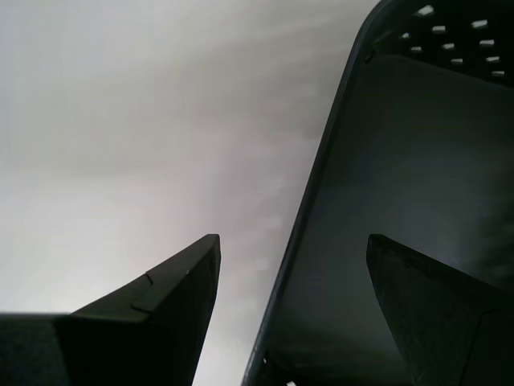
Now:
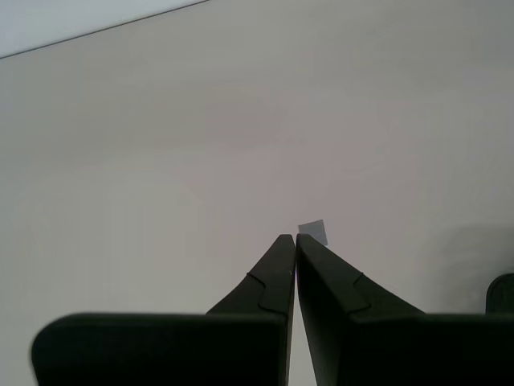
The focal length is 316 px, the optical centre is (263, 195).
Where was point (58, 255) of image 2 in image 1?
out of view
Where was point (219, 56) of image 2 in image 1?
out of view
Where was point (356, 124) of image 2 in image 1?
out of view
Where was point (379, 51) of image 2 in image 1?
out of view
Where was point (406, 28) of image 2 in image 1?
out of view
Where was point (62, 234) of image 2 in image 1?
out of view
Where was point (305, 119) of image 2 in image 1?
out of view
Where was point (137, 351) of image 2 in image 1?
on the gripper
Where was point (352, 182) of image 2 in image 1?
out of view
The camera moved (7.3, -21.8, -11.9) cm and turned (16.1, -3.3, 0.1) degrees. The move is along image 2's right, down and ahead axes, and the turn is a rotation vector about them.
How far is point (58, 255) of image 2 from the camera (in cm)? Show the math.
Same point in image 1: out of view, so can't triangulate
Depth ≈ 34.3 cm
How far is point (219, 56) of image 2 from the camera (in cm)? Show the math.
Same point in image 1: out of view, so can't triangulate
Depth ≈ 34.0 cm
